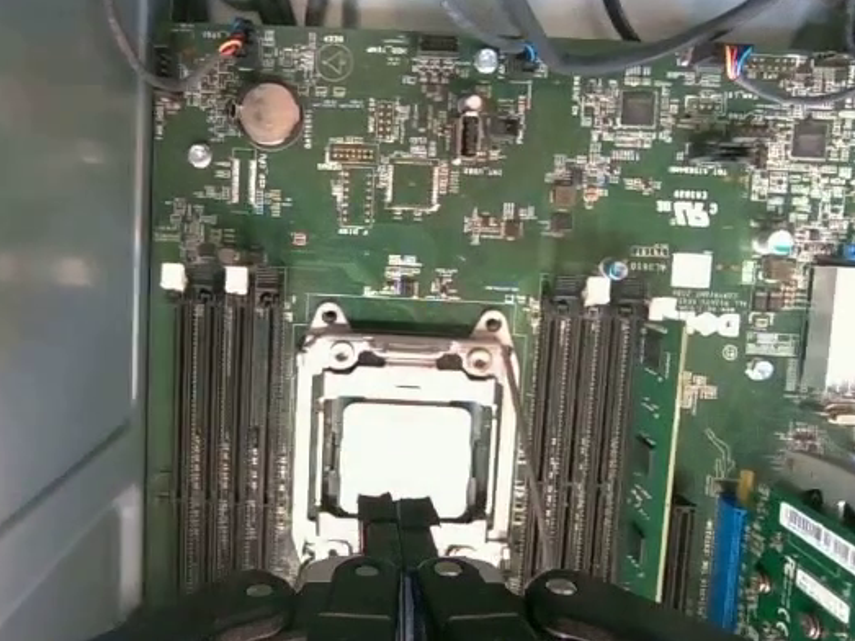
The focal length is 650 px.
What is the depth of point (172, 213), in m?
0.226
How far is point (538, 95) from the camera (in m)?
0.220
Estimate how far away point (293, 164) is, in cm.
22.3
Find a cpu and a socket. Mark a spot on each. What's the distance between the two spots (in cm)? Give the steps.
Cpu: pixel (404, 447), depth ≈ 22.2 cm
Socket: pixel (401, 357), depth ≈ 22.2 cm
Gap across the image ≈ 3.1 cm
Depth gap = 22.2 − 22.2 = 0.0 cm
Straight-line distance = √(gap across the image² + depth gap²) = √(3.1² + 0.0²) = 3.1 cm
